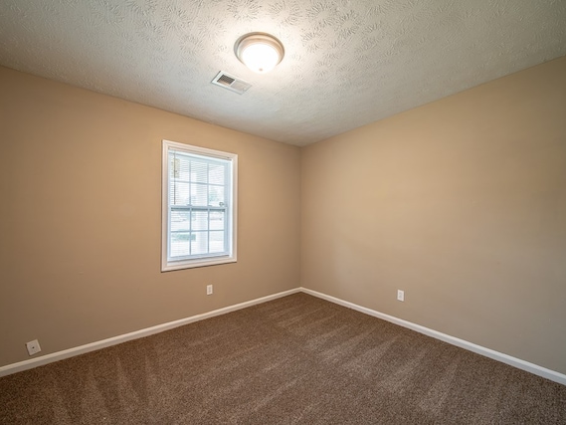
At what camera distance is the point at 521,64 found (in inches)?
76.1

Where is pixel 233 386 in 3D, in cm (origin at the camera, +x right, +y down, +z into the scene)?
(-38, 132, 182)

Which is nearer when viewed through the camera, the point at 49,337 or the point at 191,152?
the point at 49,337

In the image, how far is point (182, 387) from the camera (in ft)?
5.92

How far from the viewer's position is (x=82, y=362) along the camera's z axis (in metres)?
2.10

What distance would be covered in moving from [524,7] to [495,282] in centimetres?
203

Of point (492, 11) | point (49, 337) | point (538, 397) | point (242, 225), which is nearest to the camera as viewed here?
point (492, 11)

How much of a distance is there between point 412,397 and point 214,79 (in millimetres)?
2962

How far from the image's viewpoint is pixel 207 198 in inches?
124

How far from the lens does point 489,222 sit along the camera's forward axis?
2195 mm

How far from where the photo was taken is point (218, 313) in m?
3.11

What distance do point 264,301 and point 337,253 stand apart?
4.29ft

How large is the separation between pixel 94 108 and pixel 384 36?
8.59 ft

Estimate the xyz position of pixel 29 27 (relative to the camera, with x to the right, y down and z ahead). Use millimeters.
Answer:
(-1640, -1196, 1550)

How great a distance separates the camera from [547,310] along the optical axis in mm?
1904

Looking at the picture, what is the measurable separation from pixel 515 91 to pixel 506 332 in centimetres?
208

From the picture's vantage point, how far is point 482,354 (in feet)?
7.24

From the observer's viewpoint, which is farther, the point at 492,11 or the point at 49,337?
the point at 49,337

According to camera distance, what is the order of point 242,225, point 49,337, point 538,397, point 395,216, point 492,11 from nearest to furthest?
point 492,11 → point 538,397 → point 49,337 → point 395,216 → point 242,225

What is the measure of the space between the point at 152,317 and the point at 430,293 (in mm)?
3027

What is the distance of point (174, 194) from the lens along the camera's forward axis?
2874 mm

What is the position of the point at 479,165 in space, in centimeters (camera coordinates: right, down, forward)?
(184, -44, 225)

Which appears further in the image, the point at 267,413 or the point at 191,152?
the point at 191,152
